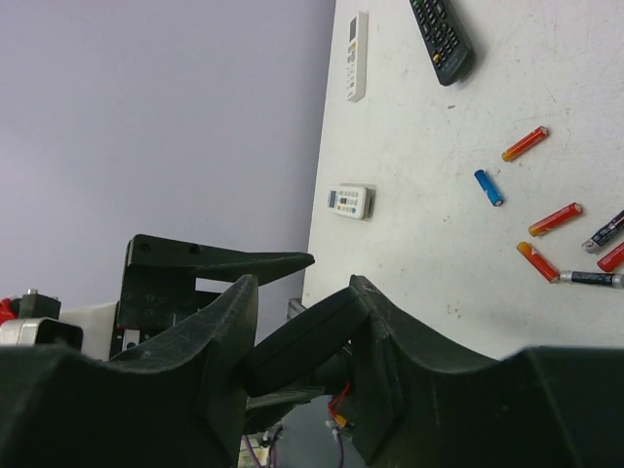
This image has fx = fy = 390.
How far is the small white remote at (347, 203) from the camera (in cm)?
62.4
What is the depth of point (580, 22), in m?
0.307
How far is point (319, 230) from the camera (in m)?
0.776
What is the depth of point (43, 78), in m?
0.669
